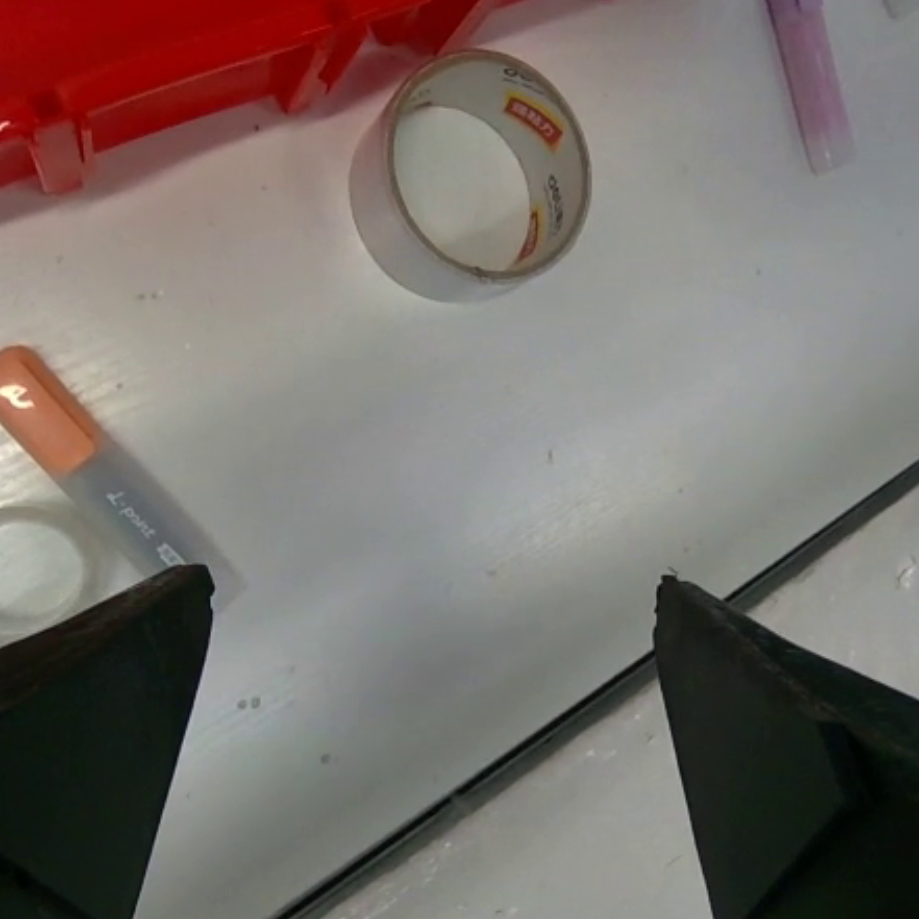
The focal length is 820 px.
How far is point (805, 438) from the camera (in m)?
0.42
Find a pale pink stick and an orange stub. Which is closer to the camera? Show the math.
Pale pink stick: at (809, 80), depth ≈ 39.5 cm
Orange stub: at (76, 438), depth ≈ 27.9 cm
Depths: 27.9 < 39.5
Closer to the camera: orange stub
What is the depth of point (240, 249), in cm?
31.1
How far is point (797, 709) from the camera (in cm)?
8.5
